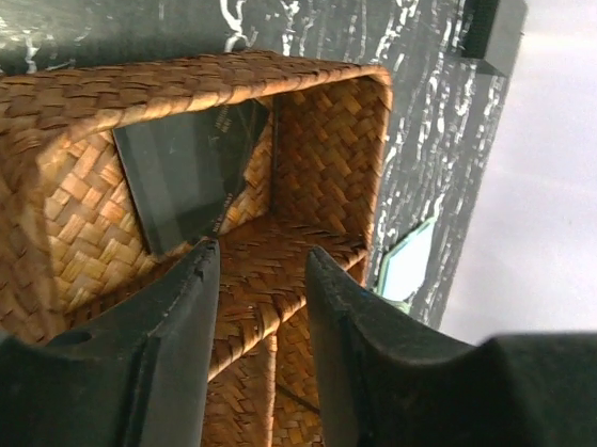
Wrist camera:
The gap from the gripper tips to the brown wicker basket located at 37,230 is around 6.6 cm.
